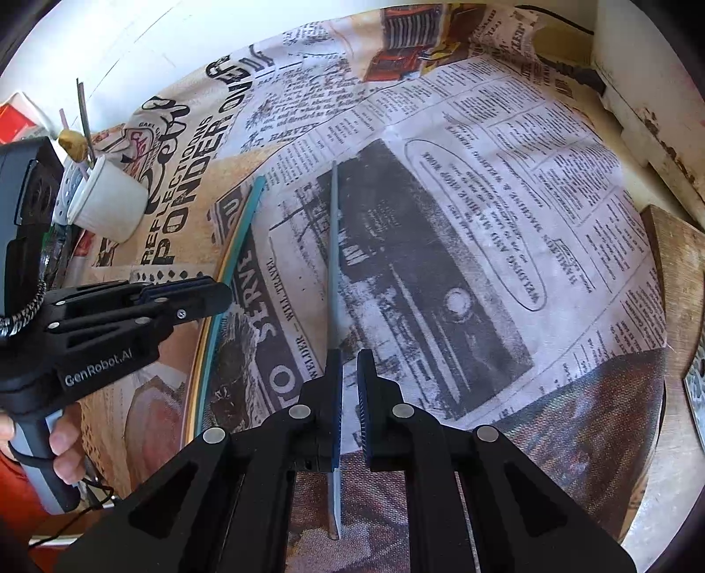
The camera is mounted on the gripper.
What distance separates the newspaper-print cloth at pixel (507, 199) from the camera? (Unit: cm) Answer: 13.2 cm
How far away from the viewer does the spot at (409, 219) sit? (Unit: cm) Answer: 14.7 cm
Distance of the grey stick at pixel (335, 247) from the lens? (Unit: cm) Answer: 15.6 cm
how far is the spot at (369, 385) from the newspaper-print cloth at pixel (507, 199) in real life
(Unit: cm) Answer: 12.9 cm
Is the spot at (132, 162) less than 80 cm away from where the picture was taken? Yes or no? Answer: yes
How much more distant than the spot at (369, 385) is the spot at (406, 212)? (Unit: cm) Answer: 5.7 cm
Identify the one closer to the camera: the spot at (397, 367) or the spot at (321, 140). Answer: the spot at (397, 367)
